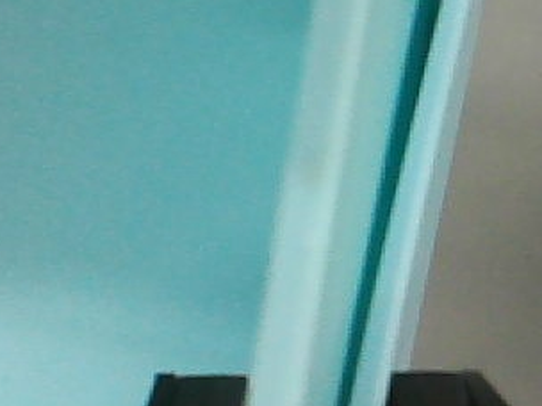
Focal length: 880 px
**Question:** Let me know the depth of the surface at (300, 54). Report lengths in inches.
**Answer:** Roughly 8.6 in from the viewpoint.

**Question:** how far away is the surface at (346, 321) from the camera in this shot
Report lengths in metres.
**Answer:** It's about 0.095 m away.

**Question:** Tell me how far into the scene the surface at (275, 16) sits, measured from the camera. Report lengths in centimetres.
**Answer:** Roughly 21.2 cm from the viewpoint.

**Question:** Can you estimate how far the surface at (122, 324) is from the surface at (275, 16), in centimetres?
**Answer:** That's roughly 8.2 cm.

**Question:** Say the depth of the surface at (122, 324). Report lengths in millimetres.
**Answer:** About 209 mm.

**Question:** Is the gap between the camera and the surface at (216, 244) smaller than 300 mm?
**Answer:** yep

